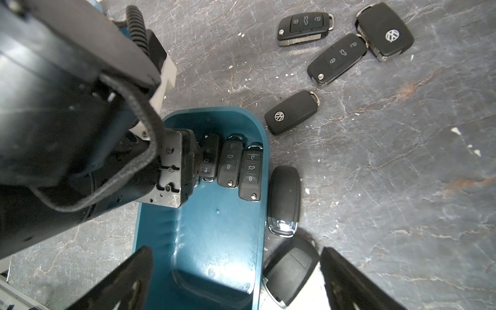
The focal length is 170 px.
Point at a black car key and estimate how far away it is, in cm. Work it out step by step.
Pixel: (297, 108)
Opposite edges: (285, 99), (299, 123)
Size in the image = sqrt((299 - 285)^2 + (123 - 99)^2) = 28 px
True size: about 3.5 cm
Depth = focal length * true size / size in the image = 170 * 3.5 / 28 = 21.2 cm
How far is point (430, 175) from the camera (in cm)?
17.7
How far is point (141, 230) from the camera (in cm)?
22.8
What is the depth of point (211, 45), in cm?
30.3
